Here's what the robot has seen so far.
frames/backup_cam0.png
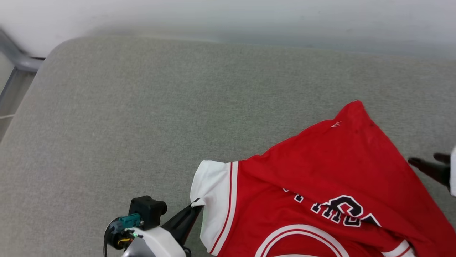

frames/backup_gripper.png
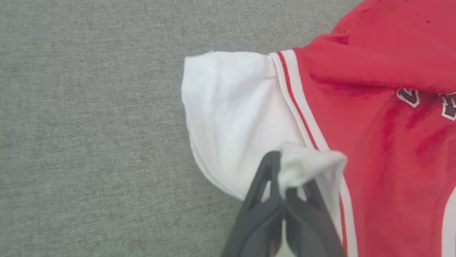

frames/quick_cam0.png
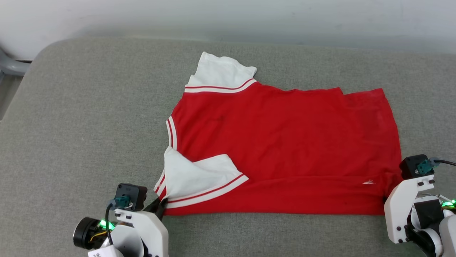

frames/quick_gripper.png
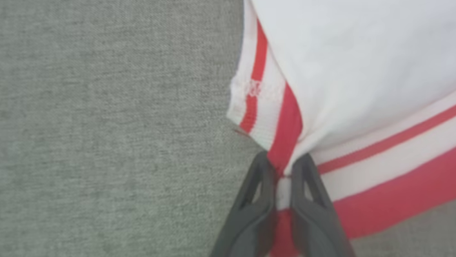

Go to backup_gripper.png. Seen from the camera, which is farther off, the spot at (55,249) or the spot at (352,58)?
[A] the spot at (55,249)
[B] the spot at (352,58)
B
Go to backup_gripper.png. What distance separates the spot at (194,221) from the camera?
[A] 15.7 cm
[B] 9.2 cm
A
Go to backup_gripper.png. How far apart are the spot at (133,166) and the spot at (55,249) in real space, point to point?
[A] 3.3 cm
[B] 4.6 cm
B
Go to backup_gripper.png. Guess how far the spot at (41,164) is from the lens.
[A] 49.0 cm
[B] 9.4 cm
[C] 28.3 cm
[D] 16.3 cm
D
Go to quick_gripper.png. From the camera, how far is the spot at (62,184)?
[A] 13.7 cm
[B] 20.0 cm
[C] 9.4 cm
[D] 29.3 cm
A
